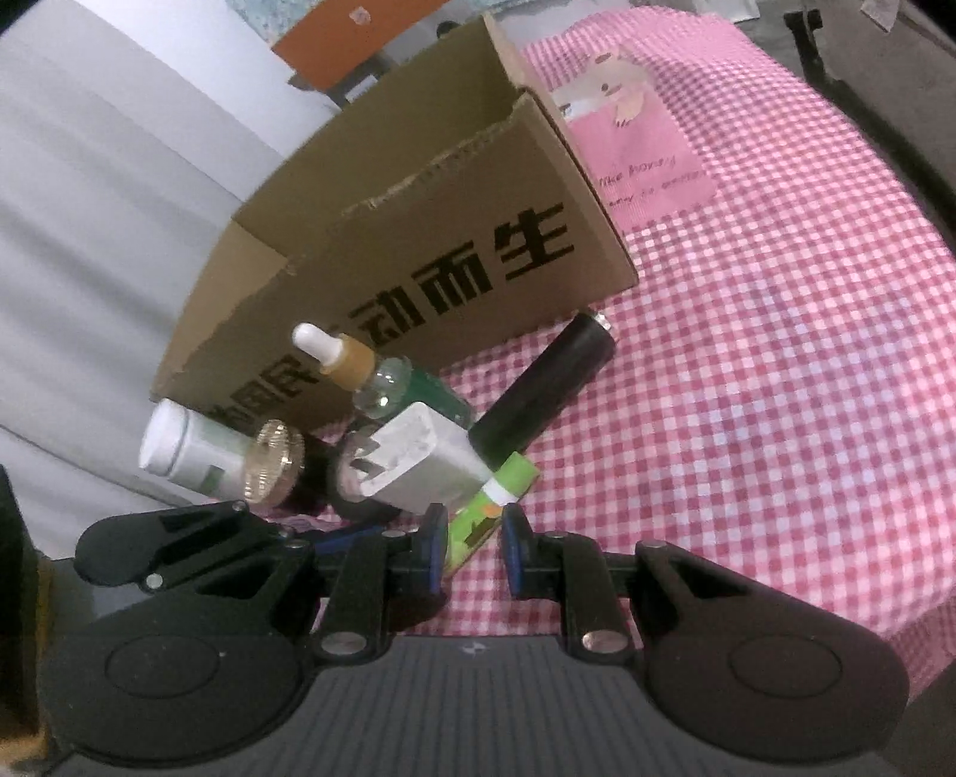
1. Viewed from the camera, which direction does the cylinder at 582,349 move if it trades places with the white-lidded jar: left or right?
left
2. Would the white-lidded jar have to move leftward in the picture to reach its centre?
no
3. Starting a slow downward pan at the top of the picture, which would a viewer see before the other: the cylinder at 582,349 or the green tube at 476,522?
the cylinder
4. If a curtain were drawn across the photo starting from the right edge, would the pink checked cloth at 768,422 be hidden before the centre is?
yes
